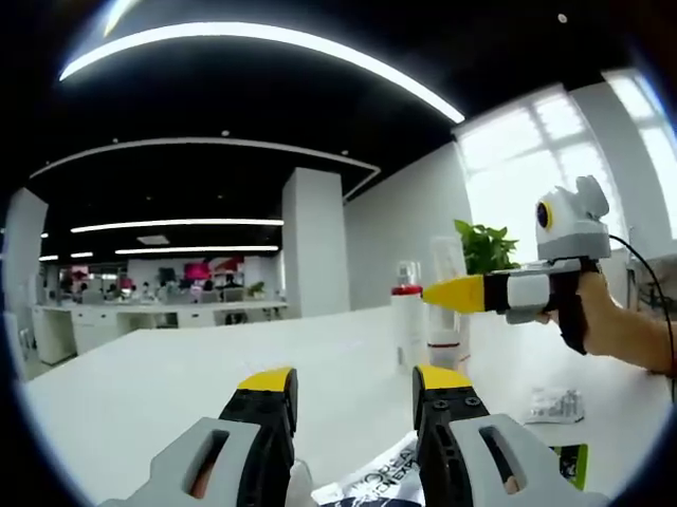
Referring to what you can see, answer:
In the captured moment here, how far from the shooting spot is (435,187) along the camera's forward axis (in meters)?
2.451

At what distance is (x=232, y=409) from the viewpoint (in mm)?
65

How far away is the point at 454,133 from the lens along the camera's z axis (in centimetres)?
213.0

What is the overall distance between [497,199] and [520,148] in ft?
2.066

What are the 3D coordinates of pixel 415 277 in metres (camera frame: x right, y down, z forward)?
(0.094, 0.017, 0.311)

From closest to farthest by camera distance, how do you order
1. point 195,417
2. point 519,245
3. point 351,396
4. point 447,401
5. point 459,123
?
point 447,401 → point 195,417 → point 351,396 → point 519,245 → point 459,123

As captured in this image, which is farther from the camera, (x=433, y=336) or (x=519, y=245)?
(x=519, y=245)

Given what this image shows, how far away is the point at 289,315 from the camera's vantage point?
3.078 meters

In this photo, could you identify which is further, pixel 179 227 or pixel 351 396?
pixel 179 227

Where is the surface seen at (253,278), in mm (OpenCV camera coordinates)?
(-1938, 258, 4253)

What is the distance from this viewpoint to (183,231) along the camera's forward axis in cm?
374.9

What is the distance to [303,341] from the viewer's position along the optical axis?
0.516m

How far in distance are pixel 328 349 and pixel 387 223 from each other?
2873mm

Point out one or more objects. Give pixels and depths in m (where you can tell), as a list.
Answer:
- red band [406,290]
- small crinkled sachet [554,404]
- tabletop [159,391]
- flat printed packet [381,481]
- frosted tube [444,334]: 0.243 m
- green plant [487,245]: 0.761 m

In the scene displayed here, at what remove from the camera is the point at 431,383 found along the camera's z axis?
0.084 metres

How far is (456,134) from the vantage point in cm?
211.1

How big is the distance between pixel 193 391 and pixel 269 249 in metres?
4.555

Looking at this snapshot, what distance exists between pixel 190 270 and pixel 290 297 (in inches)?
100.80
